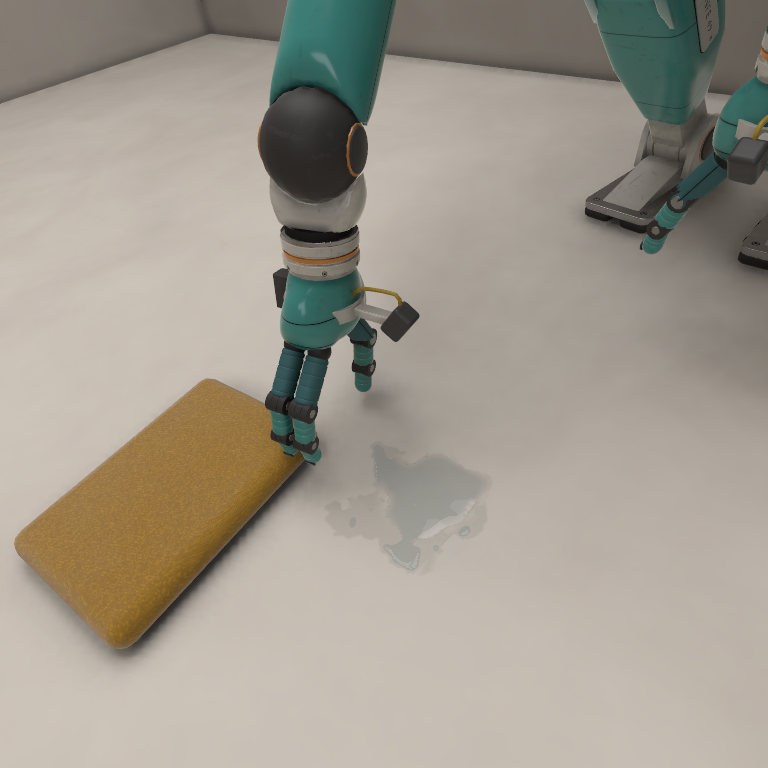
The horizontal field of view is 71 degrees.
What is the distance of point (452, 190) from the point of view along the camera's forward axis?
881 mm

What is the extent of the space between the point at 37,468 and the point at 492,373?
48.8cm

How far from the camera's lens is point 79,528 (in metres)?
0.467

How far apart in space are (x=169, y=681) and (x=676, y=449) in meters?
0.446

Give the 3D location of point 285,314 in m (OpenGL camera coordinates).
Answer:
(-0.075, 0.053, -0.413)

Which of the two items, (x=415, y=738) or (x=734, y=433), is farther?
(x=734, y=433)

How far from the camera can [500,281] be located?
0.683 metres

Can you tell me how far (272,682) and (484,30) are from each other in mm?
1412

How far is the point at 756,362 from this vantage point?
20.70 inches

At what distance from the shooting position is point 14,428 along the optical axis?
621 mm

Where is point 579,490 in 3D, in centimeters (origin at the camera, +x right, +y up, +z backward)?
(16.4, -8.9, -45.5)

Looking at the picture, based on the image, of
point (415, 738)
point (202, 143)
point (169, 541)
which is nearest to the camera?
point (415, 738)

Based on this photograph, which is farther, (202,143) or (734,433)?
(202,143)

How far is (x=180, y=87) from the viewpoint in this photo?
5.349 feet

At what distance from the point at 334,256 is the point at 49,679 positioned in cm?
38.2

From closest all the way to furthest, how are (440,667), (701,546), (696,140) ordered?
(440,667), (701,546), (696,140)

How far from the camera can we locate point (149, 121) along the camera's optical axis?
142.3 centimetres

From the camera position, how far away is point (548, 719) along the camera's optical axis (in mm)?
342

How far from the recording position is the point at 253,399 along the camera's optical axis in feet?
1.824

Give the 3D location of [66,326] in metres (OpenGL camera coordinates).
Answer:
(-0.446, 0.081, -0.761)

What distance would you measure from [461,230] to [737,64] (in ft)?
2.080

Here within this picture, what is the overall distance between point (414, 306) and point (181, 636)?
433 mm

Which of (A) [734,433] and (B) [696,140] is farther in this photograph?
(B) [696,140]
